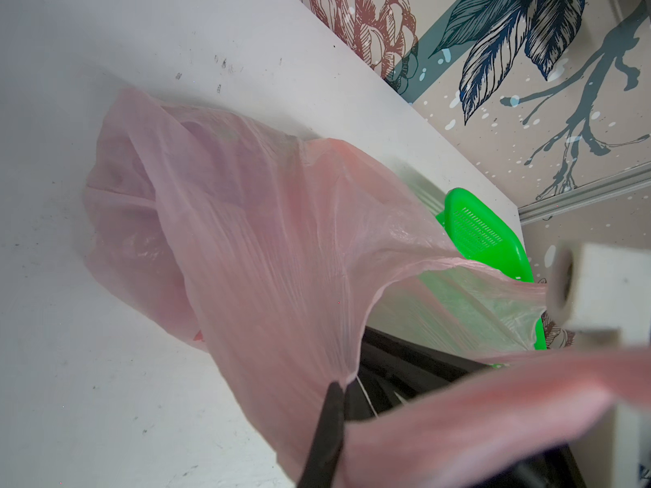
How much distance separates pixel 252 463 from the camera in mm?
243

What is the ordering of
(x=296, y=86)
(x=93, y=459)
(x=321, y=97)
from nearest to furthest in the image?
(x=93, y=459)
(x=296, y=86)
(x=321, y=97)

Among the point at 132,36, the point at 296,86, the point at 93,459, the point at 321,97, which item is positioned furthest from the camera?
the point at 321,97

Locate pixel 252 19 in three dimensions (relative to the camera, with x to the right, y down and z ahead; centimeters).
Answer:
(-9.8, -28.8, 37.7)

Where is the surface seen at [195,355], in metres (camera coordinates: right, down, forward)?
(-0.108, 0.087, 0.239)

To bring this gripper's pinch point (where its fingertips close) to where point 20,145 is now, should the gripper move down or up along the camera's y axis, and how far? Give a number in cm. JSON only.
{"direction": "up", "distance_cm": 11.5}

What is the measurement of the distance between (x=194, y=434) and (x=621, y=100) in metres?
0.887

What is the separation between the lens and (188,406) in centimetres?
22.8

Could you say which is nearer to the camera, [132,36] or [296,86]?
[132,36]

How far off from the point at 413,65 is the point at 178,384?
2.002 ft

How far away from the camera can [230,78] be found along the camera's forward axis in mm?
331

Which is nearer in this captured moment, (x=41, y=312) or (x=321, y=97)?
(x=41, y=312)

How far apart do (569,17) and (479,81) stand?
15.3cm

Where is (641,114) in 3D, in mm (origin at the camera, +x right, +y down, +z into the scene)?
(683, -262, 543)

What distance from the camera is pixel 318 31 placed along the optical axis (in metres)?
0.458

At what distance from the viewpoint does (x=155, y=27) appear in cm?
29.3

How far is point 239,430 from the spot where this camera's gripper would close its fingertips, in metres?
0.196

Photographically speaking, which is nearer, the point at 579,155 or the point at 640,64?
the point at 640,64

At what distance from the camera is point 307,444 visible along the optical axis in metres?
0.111

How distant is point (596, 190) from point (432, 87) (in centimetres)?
58.2

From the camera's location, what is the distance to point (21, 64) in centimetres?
22.2

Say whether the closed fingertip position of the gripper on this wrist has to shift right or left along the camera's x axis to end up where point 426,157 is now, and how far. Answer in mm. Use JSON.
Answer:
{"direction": "right", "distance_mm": 211}

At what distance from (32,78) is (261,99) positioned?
0.200 meters

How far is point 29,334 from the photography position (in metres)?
0.190

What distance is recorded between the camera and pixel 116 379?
0.682 feet

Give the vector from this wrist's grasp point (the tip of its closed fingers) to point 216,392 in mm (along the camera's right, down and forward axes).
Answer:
(-96, 68, 146)

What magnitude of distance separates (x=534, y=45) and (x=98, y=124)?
66.8cm
